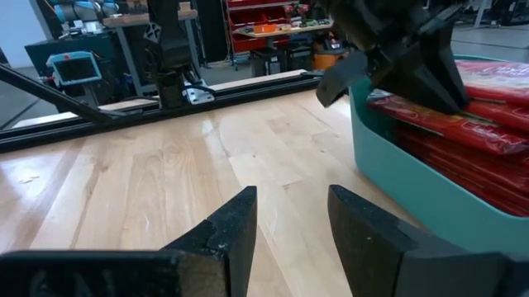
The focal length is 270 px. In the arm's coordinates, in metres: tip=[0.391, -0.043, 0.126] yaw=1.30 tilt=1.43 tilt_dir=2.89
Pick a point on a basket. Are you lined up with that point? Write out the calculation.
Basket: at (455, 214)
Going straight down, the gripper lands: below the image
Offset right in the image: about 0.130 m
Offset up in the image: about 0.071 m
Image right, in the arm's axes = (cos(yaw), sin(yaw)) = (cos(1.30), sin(1.30)) = (0.267, 0.964)
Image up, in the arm's axes = (-sin(yaw), cos(yaw)) = (-0.964, 0.267)
Move = offset right * image right + offset up * image up = 0.130 * (0.267, 0.964) + 0.071 * (-0.964, 0.267) = (-0.034, 0.144) m
New position = tip + move = (0.391, -0.043) + (-0.034, 0.144) = (0.357, 0.101) m
Length of the move = sqrt((-0.034)^2 + 0.144^2) = 0.148 m
Lined up (within 0.02 m)? 0.148 >= 0.02, so no
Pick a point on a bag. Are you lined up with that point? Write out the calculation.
Bag: at (473, 132)
Going straight down, the gripper lands: below the image
Offset right in the image: about 0.161 m
Offset up in the image: about 0.116 m
Image right, in the arm's axes = (cos(yaw), sin(yaw)) = (cos(1.30), sin(1.30)) = (0.267, 0.964)
Image up, in the arm's axes = (-sin(yaw), cos(yaw)) = (-0.964, 0.267)
Move = offset right * image right + offset up * image up = 0.161 * (0.267, 0.964) + 0.116 * (-0.964, 0.267) = (-0.069, 0.186) m
New position = tip + move = (0.391, -0.043) + (-0.069, 0.186) = (0.322, 0.143) m
Length of the move = sqrt((-0.069)^2 + 0.186^2) = 0.198 m
Lined up (within 0.02 m)? 0.198 >= 0.02, so no
